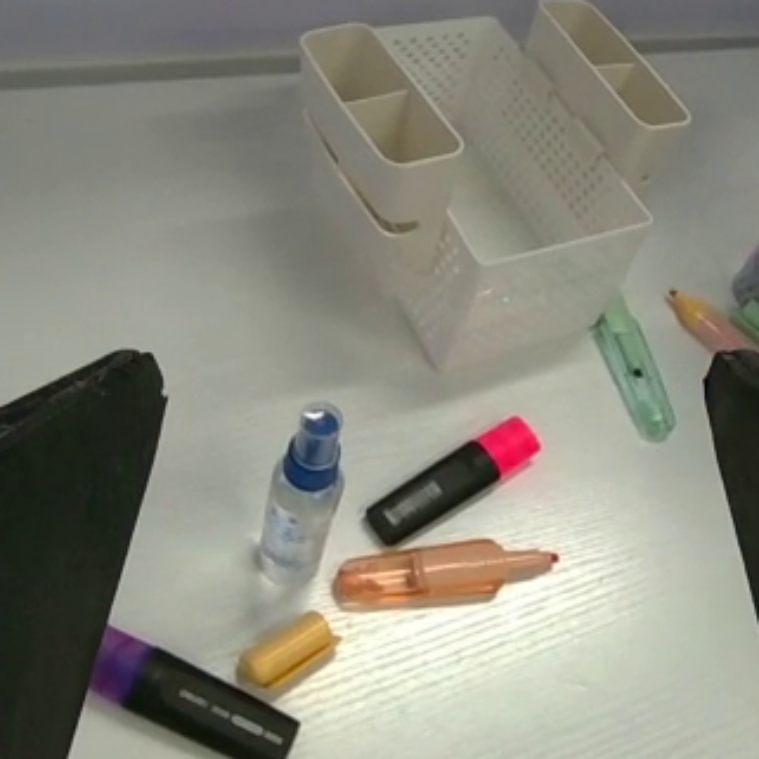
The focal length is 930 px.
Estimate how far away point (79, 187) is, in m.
0.575
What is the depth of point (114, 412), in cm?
13.3
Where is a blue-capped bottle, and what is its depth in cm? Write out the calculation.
Position in the image: (306, 478)
Edges: (270, 486), (337, 501)
Apparent size = √((337 - 270)² + (501 - 486)²) = 69 px
True size ≈ 2.9 cm
Depth = focal length · true size / apparent size = 930 · 2.9 / 69 = 39.1 cm
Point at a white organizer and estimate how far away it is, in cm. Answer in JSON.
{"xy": [521, 169], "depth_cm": 63.3}
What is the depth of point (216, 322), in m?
0.535
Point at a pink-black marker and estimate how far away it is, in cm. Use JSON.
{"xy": [485, 459], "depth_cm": 50.1}
